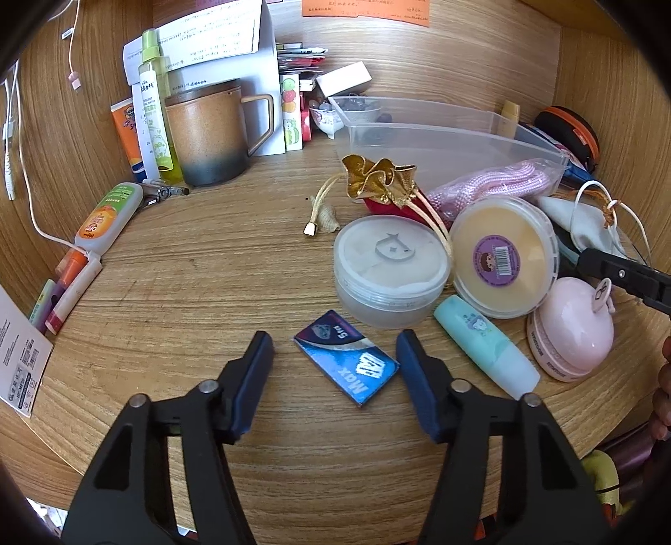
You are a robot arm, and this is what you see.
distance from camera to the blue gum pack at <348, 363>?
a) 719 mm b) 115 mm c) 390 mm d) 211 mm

b) 115 mm

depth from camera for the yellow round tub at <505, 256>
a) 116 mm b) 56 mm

a) 116 mm

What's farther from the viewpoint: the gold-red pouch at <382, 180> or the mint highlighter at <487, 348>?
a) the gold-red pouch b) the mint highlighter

a) the gold-red pouch

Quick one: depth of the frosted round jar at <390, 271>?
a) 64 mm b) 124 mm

b) 124 mm

